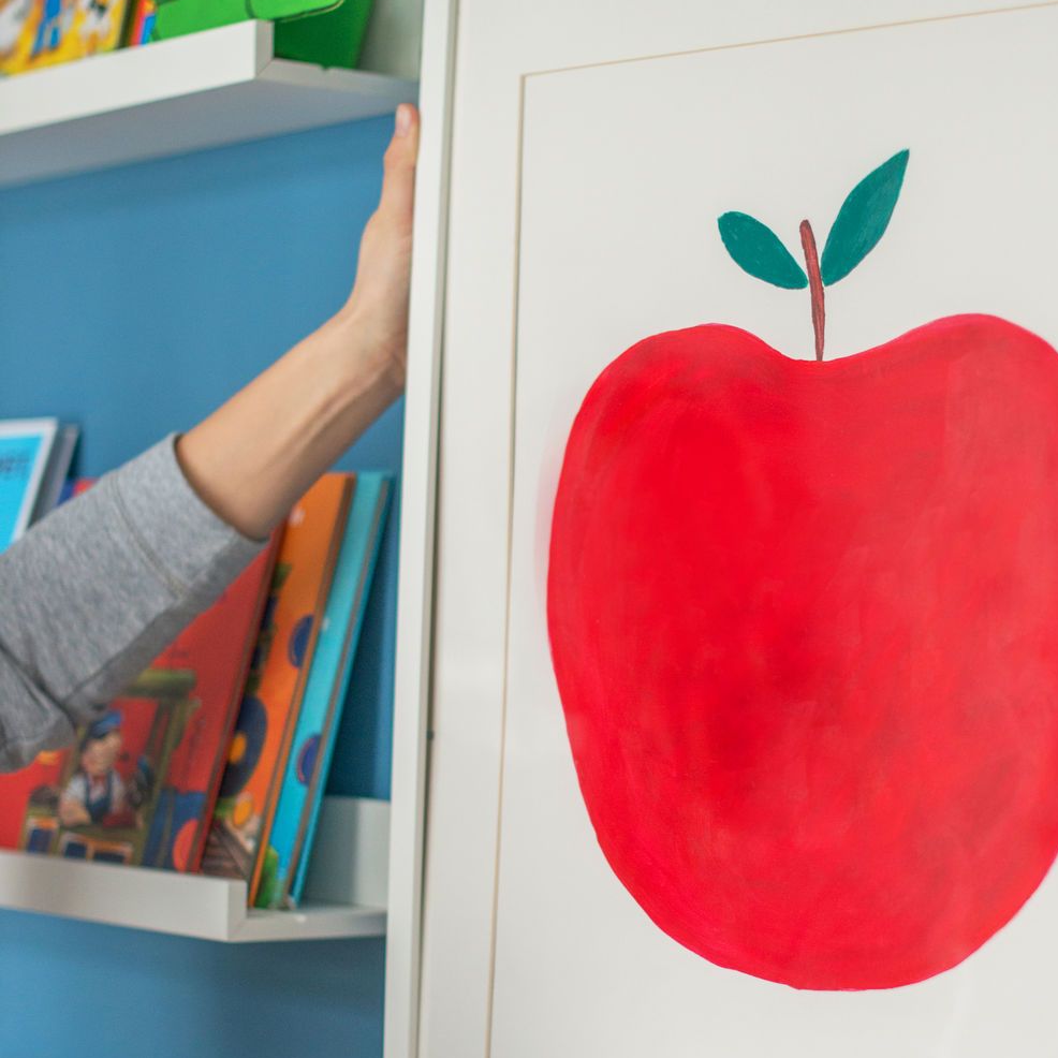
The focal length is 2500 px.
**Guess how far the children's book located at <325, 701> is from the lens.**
1.47 m

**Pixel <52, 37> and the framed apple print: which of them is farther from the lens?**
Pixel <52, 37>

**When you look at this picture and think about how far things are from the camera, which would you say is nearer, pixel <893, 749> or pixel <17, 647>?**
Pixel <893, 749>

